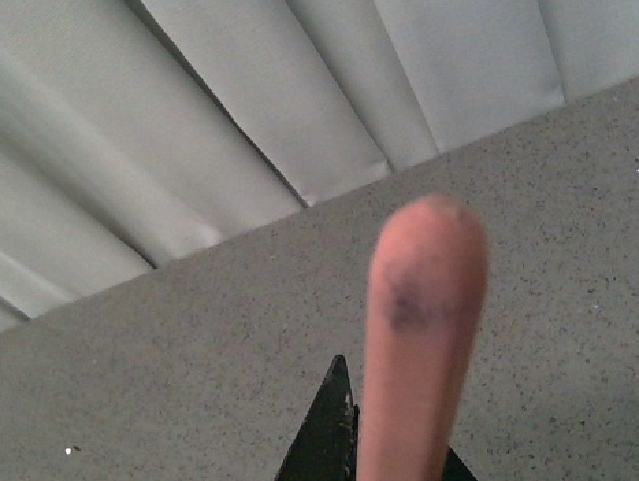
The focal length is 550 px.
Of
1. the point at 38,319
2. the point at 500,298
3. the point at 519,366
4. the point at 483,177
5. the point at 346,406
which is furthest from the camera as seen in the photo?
the point at 38,319

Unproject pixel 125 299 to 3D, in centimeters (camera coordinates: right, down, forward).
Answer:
(-19.6, 6.0, 54.0)

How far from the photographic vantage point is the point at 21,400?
52.9 centimetres

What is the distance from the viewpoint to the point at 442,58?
1.225 ft

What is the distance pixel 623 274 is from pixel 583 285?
0.02 meters

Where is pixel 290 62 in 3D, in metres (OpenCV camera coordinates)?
(-0.020, -0.121, 0.372)

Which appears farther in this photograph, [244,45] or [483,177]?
[483,177]

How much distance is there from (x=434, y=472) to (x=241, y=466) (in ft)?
1.11

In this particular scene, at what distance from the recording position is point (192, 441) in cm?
39.5

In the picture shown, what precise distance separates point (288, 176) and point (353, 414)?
380 millimetres

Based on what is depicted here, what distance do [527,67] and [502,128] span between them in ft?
0.17

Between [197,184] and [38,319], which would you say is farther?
[38,319]

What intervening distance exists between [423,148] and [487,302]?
0.16 m

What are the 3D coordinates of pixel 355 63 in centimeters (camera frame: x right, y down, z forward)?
(2.6, -12.8, 39.9)

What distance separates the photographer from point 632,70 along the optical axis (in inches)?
15.88

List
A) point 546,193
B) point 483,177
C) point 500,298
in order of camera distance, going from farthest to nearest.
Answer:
point 483,177 → point 546,193 → point 500,298

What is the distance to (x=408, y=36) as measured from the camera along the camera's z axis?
0.36 metres

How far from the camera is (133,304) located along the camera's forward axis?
0.53m

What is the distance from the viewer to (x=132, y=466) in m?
0.41

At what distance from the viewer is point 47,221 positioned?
51.0 cm

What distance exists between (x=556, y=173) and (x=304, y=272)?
0.20 metres

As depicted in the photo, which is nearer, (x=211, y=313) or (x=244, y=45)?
(x=244, y=45)

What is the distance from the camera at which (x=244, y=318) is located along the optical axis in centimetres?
44.2
